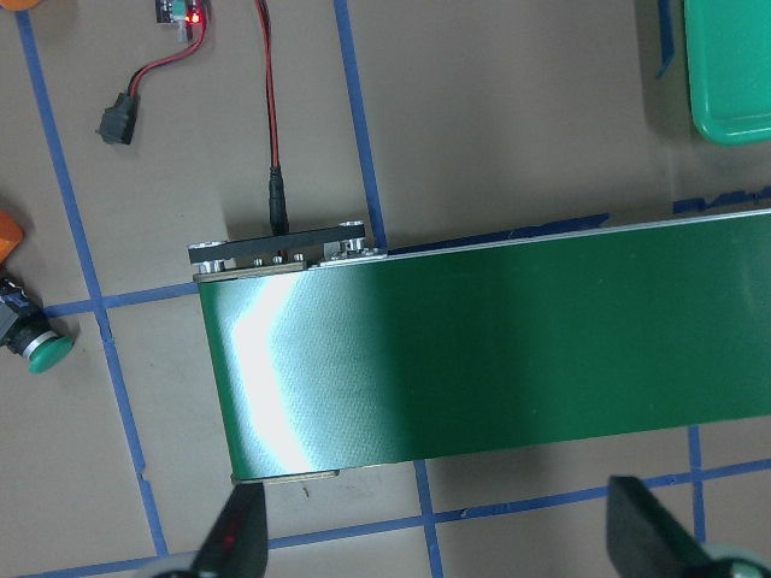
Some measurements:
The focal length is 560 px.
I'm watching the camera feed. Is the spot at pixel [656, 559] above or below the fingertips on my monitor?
below

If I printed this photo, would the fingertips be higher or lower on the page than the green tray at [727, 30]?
lower

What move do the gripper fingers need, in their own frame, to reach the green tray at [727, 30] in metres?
0.247 right, 0.227 up, 0.299 forward

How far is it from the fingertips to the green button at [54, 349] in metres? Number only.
0.399

